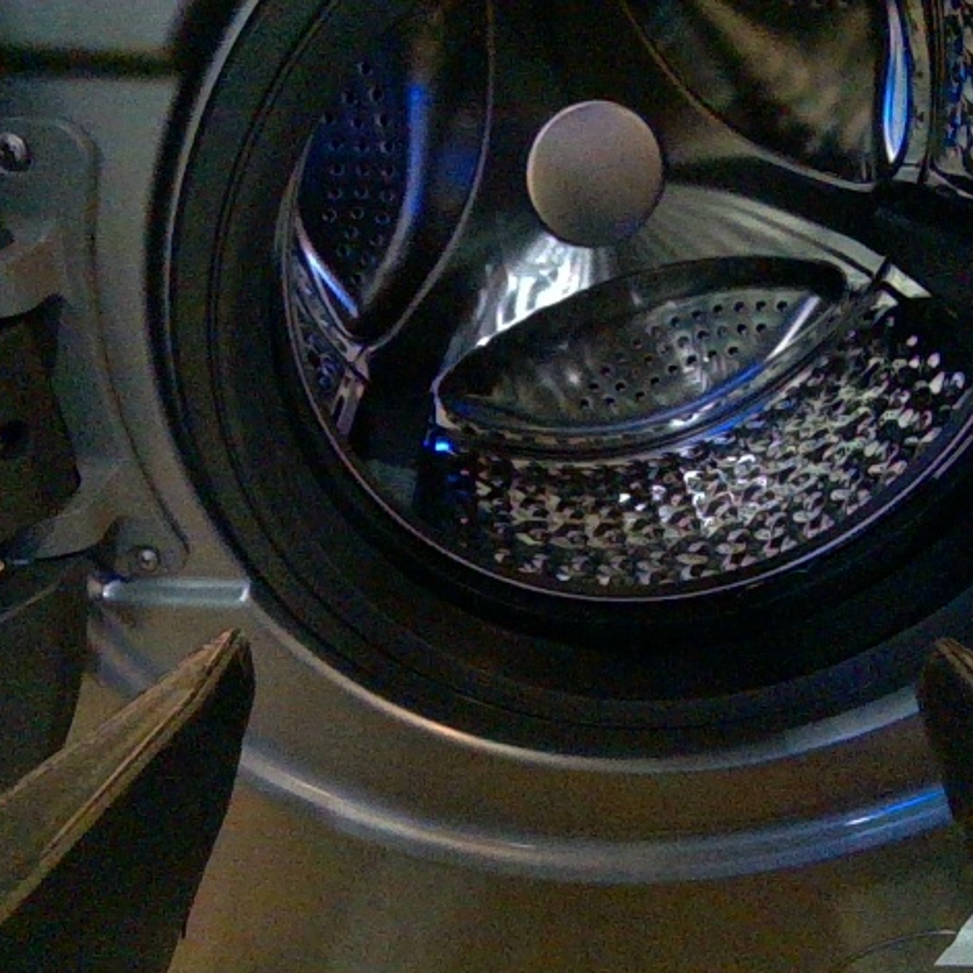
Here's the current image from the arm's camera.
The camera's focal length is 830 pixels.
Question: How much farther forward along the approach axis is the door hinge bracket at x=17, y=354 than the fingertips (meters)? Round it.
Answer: 0.14 meters

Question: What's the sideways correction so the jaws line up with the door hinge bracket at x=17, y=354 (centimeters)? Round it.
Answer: left: 15 centimeters

